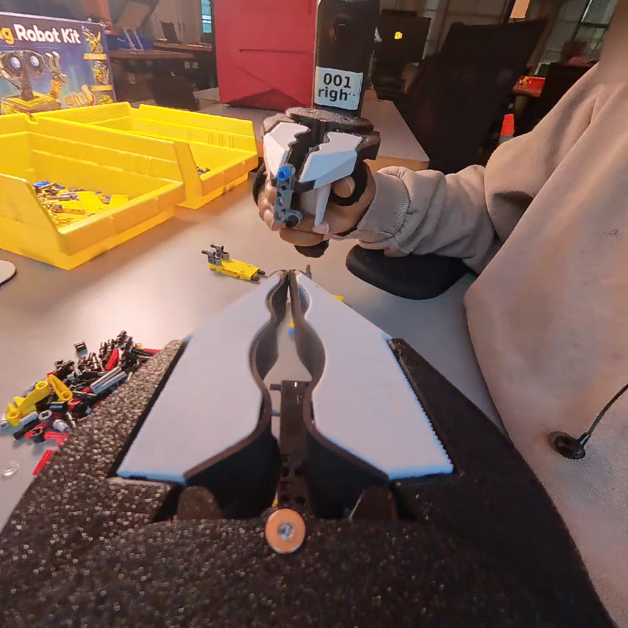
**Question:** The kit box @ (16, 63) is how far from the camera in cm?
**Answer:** 48.9cm.

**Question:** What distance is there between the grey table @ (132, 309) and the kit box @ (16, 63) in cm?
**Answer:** 47.8cm.

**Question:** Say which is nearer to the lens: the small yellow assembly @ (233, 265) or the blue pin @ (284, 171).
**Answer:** The blue pin.

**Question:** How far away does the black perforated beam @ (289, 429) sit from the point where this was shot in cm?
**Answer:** 22.0cm.

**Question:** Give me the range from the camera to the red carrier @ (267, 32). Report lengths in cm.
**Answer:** 89.1cm.

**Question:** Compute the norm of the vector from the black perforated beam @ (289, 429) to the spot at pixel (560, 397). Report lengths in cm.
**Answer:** 17.6cm.

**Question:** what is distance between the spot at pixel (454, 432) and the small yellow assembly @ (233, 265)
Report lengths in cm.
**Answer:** 36.4cm.

